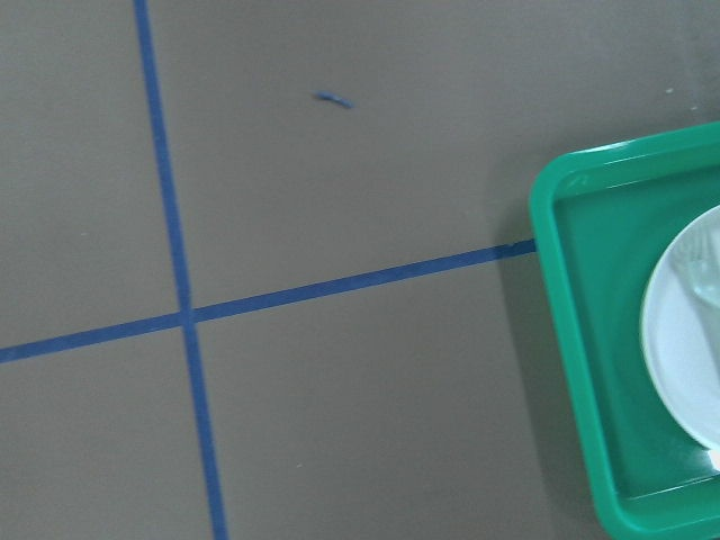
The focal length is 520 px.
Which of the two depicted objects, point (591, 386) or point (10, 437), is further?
point (10, 437)

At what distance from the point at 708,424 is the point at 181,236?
0.39 metres

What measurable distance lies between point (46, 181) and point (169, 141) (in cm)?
9.3

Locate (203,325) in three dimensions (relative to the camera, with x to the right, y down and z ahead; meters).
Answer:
(-0.112, 0.038, 0.373)

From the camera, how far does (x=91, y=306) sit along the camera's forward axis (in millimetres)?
372

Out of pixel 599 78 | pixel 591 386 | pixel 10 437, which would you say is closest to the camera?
pixel 591 386

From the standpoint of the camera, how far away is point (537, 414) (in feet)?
1.22

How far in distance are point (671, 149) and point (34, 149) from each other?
0.45 meters

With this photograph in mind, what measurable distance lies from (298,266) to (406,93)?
15.2 cm

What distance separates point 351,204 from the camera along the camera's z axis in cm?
38.3

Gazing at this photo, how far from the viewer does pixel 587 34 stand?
15.73 inches

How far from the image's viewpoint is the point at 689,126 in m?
0.40

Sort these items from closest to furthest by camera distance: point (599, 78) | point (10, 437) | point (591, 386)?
point (591, 386) → point (10, 437) → point (599, 78)

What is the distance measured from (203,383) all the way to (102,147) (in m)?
0.19

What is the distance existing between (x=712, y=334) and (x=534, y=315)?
0.409ft

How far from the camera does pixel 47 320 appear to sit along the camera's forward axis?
370 mm

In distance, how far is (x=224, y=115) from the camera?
0.39 metres

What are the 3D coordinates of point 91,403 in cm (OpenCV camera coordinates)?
(-18.8, 9.2, 36.6)

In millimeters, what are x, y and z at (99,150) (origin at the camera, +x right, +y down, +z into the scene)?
(-191, -89, 382)

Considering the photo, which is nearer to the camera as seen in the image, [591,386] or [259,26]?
[591,386]

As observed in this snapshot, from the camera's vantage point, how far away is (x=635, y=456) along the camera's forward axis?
370 mm

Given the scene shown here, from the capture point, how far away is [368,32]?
0.40 metres
